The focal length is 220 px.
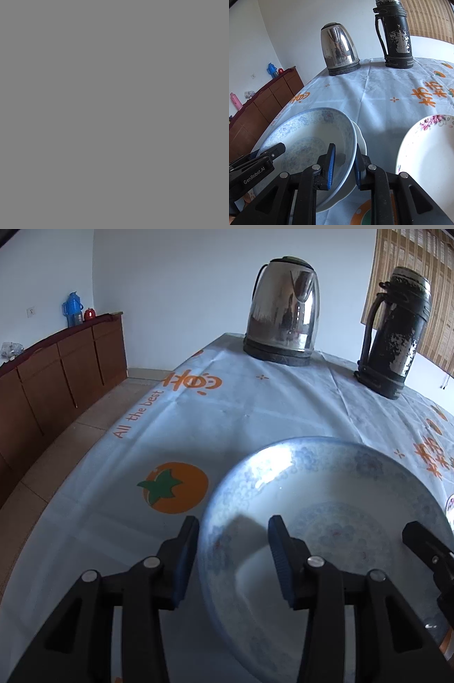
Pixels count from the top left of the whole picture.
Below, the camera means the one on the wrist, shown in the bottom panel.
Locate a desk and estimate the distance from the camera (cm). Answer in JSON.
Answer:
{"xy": [273, 410], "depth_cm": 26.3}

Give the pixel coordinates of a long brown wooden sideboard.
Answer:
(39, 383)

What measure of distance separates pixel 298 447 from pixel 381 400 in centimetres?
34.9

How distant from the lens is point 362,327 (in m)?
1.21

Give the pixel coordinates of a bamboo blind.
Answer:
(452, 316)

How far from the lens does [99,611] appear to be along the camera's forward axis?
0.05m

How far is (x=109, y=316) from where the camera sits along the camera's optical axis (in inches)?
58.37

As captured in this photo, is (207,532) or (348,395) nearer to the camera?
(207,532)

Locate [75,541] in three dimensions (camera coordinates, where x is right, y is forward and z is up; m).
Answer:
(-0.116, 0.123, -0.063)

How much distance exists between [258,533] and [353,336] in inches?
71.38

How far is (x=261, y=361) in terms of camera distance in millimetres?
396

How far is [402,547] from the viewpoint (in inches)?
4.64

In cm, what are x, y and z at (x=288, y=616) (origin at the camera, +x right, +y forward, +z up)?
(3.5, 9.2, -9.0)

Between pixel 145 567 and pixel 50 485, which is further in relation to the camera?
pixel 50 485

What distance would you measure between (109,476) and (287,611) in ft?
0.57

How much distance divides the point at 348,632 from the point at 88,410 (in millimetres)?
2192

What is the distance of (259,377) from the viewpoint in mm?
336

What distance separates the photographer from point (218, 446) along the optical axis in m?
0.21

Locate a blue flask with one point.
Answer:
(73,308)

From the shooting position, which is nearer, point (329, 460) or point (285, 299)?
point (329, 460)

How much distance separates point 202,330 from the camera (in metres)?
1.63
